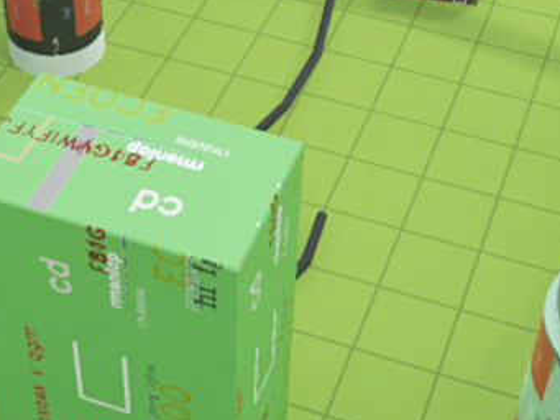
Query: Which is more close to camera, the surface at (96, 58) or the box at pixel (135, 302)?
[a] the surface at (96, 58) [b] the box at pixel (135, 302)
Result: b
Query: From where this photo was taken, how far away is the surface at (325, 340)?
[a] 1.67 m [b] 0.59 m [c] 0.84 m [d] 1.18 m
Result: b
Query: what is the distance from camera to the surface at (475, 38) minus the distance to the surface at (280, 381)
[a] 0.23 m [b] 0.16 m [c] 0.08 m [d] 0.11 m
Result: a
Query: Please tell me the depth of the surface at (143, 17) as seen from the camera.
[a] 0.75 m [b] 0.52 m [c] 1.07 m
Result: a
